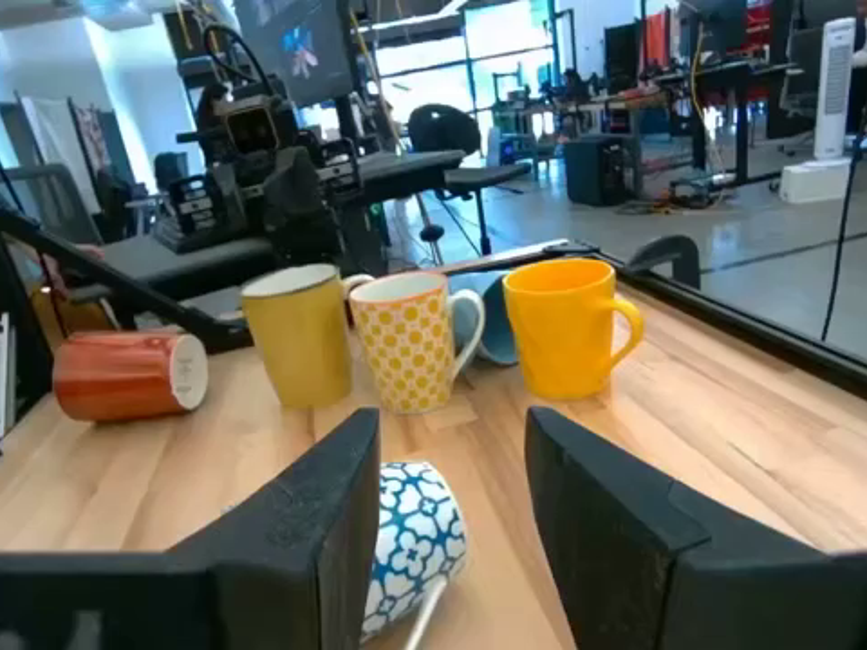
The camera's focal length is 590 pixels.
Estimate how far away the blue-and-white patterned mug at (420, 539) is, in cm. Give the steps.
Real size ≈ 7.0 cm
Edge pixels: (412, 609), (429, 464)
Size in pixels = √((429 - 412)² + (609 - 464)²) = 146 px
Distance from the camera = focal length × real size / size in pixels = 590 × 7.0 / 146 = 28.3 cm
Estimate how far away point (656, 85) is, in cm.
449.4
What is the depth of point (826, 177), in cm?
399.6
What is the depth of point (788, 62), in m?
4.413
